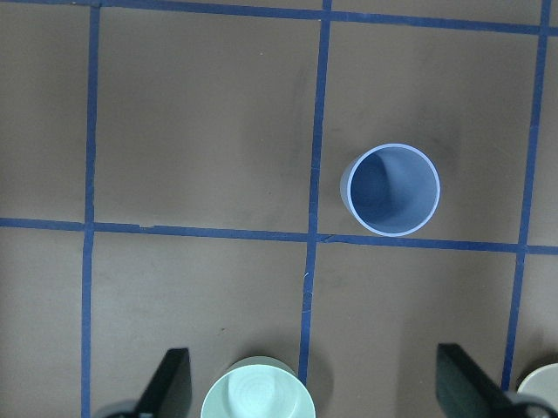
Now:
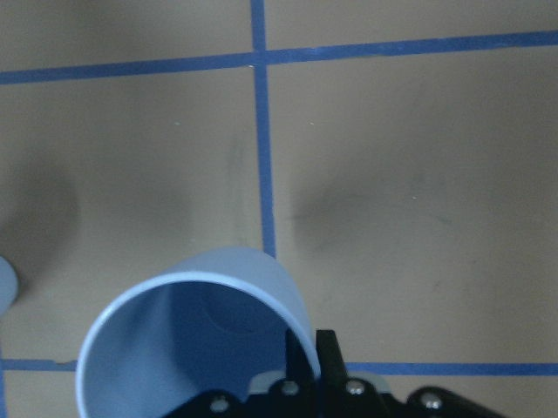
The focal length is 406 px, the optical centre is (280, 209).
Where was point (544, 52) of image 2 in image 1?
[508, 38]
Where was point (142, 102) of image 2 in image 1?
[237, 34]
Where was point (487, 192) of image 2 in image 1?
[465, 125]
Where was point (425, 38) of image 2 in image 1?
[436, 18]
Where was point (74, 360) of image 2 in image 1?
[156, 225]
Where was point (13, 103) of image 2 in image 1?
[134, 21]
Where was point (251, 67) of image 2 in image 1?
[319, 21]
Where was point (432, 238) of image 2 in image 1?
[427, 152]
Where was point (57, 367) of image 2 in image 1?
[140, 230]
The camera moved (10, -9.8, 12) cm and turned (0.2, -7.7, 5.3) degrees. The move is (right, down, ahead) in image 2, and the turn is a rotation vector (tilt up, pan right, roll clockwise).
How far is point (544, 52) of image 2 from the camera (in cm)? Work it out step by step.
Match in image 1: (508, 38)
Lens distortion: small
Without the rotation = (508, 38) rotated by (-0.2, 7.7, -5.3) degrees = (567, 0)
Parallax in y = 0 − 52 = -52 px
Pixels from centre = 0 − 209 = -209 px
Depth = (focal length × move down − pixels from centre × move ahead) ÷ parallax = (406 × (-9.8) − (-209) × 12) ÷ (-52) = (-3978.8 − (-2508)) ÷ (-52) = -1470.8 ÷ (-52) = 28.3 cm
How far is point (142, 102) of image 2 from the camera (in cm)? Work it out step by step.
Match in image 1: (237, 34)
Lens distortion: small
Without the rotation = (237, 34) rotated by (-0.2, 7.7, -5.3) degrees = (276, 39)
Parallax in x = 276 − 142 = 134 px
Pixels from centre = 276 − 280 = -4 px
Depth = (focal length × move right − pixels from centre × move ahead) ÷ parallax = (406 × 10 − (-4) × 12) ÷ 134 = (4060 − (-48)) ÷ 134 = 4108 ÷ 134 = 30.7 cm
